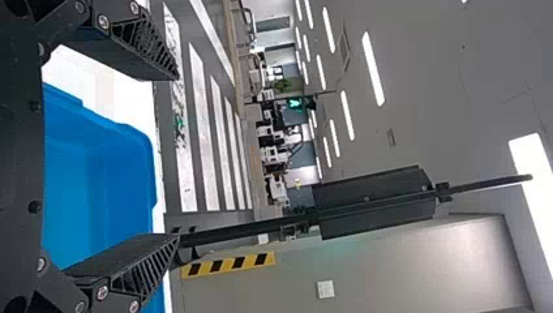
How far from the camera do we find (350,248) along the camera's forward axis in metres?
2.314

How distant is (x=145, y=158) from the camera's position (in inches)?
18.75

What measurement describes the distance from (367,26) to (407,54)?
144.5cm

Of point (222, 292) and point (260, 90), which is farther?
point (260, 90)

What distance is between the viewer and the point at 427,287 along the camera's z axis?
7.292ft

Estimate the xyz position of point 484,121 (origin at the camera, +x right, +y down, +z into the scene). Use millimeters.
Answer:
(1701, -278, 2347)

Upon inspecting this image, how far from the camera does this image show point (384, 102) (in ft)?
14.825

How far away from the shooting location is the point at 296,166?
9.507 m

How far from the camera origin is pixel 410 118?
12.189 feet

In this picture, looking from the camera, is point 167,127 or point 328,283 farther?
point 167,127

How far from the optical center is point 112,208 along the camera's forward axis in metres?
0.449

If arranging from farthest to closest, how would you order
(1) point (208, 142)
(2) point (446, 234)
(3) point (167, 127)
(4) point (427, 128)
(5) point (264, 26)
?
(5) point (264, 26) → (1) point (208, 142) → (4) point (427, 128) → (3) point (167, 127) → (2) point (446, 234)

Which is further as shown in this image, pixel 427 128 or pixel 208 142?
pixel 208 142

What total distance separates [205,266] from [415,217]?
169.8cm

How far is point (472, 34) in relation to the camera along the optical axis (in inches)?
91.84

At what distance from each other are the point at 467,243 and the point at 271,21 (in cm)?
712.5

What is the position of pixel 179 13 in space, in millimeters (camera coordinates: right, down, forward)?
(-1280, -1785, 3544)

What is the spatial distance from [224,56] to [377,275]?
552.9 cm

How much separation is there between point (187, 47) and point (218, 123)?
131.2 cm

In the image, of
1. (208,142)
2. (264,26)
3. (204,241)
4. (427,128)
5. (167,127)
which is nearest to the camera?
(204,241)

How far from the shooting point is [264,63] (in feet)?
25.642

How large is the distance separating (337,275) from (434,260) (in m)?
0.789

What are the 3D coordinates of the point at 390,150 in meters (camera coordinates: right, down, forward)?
(1.768, -0.074, 4.559)
